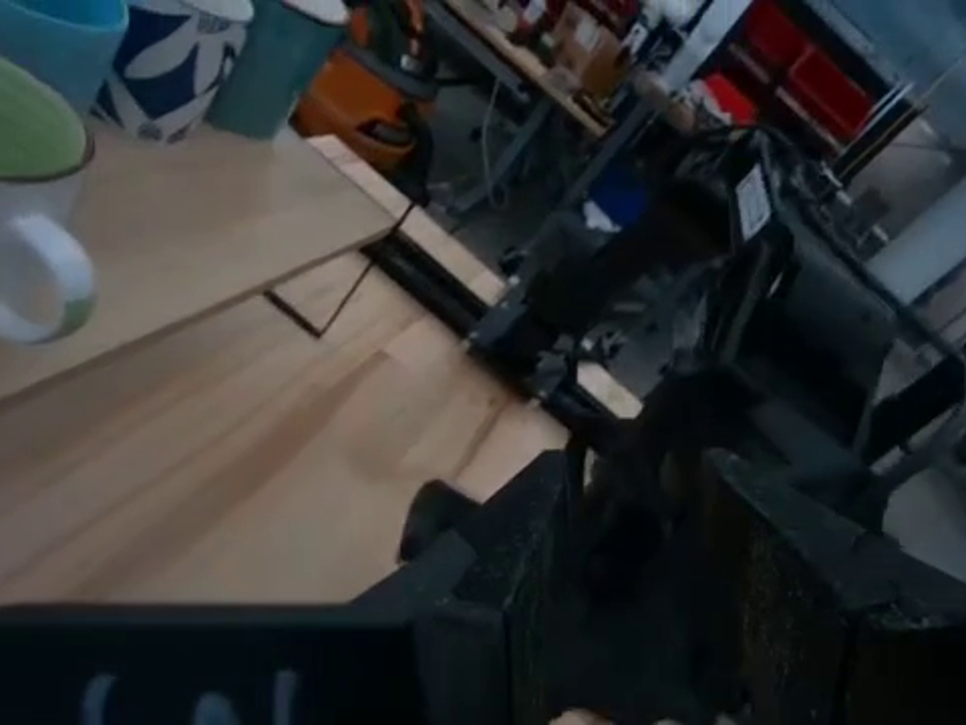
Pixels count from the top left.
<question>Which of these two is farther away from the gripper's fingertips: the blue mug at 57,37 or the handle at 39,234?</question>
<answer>the blue mug</answer>
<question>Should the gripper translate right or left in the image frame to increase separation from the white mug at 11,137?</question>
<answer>right</answer>
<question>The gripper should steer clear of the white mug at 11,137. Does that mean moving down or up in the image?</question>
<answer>down</answer>
